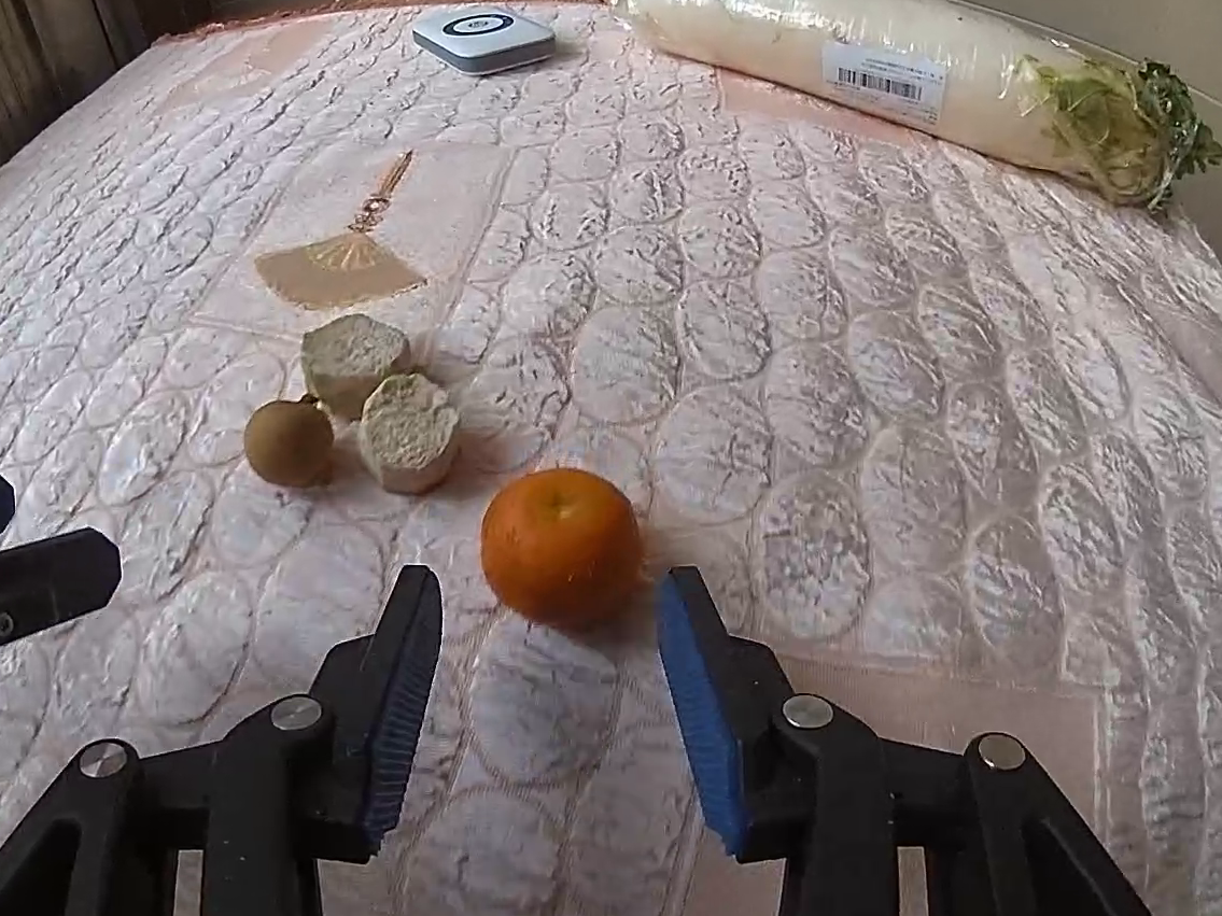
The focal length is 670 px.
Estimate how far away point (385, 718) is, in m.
0.08
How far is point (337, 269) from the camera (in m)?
0.23
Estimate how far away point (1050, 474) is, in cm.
14.9
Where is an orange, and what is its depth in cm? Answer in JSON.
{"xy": [560, 536], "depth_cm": 12.8}
